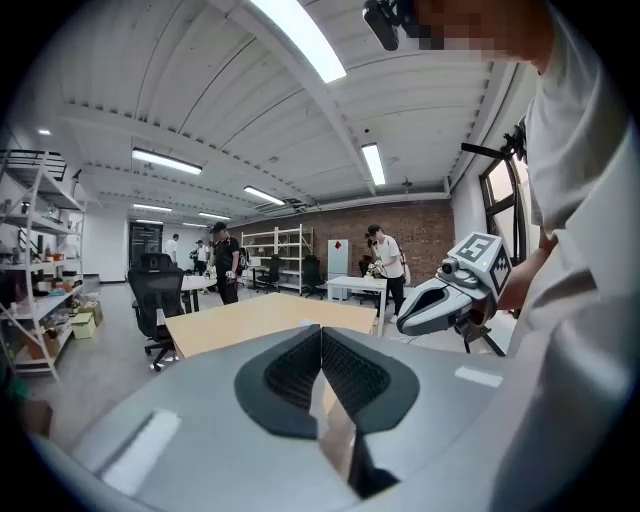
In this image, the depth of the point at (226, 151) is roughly 2.13 m.
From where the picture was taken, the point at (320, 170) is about 3.02 m away.
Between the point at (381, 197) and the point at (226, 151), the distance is 3.56 m.
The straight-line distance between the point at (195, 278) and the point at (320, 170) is 3.14 m.
